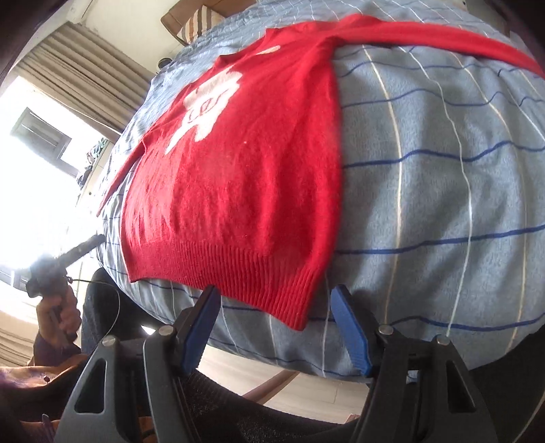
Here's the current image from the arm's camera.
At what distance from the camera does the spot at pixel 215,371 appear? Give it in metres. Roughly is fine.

Around 0.71 m

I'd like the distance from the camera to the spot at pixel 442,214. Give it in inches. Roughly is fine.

Around 3 in

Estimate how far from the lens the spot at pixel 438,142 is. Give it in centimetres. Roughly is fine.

Around 9 cm

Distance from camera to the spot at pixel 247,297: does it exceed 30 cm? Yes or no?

No

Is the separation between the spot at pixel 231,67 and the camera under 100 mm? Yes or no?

No

